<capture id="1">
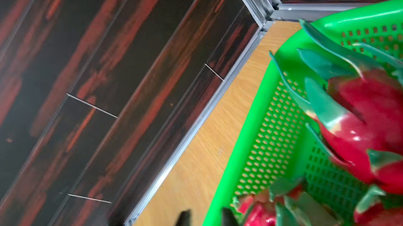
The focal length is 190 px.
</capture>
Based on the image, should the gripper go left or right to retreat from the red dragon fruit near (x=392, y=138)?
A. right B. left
B.
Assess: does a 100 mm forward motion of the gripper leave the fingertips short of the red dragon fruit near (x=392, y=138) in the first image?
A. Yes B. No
B.
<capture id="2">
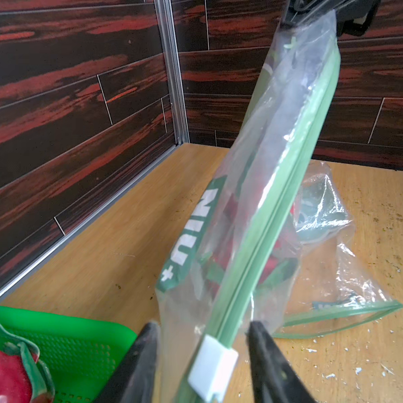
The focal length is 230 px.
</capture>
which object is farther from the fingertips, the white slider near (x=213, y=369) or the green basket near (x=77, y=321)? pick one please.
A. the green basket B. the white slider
A.
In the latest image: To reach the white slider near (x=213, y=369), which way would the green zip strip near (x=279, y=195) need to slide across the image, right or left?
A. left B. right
A.
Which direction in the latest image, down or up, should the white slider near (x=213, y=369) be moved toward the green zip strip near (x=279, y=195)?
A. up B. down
A.
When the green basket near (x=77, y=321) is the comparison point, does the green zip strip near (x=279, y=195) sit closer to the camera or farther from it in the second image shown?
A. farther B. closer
B.
